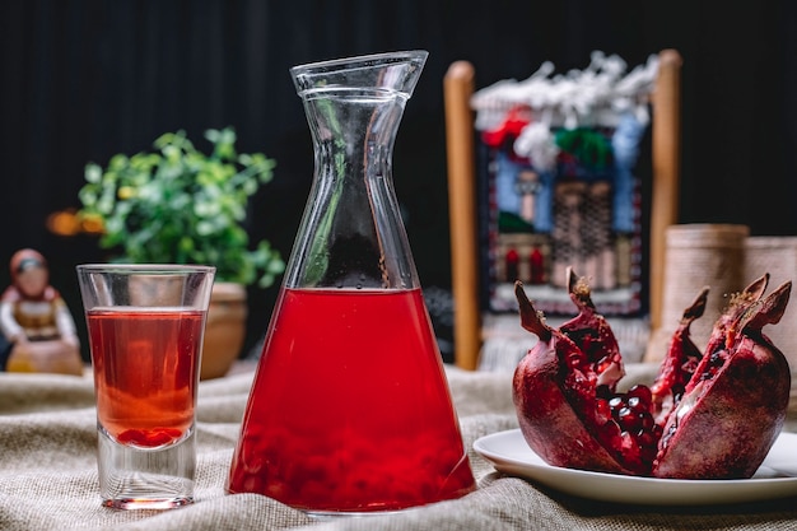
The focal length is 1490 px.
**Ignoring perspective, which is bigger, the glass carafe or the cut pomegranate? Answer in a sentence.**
In actual size, the bigger of the cut pomegranate and the glass carafe is the glass carafe.

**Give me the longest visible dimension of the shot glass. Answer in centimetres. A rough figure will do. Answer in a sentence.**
Lengthwise, the shot glass comes in at around 10cm.

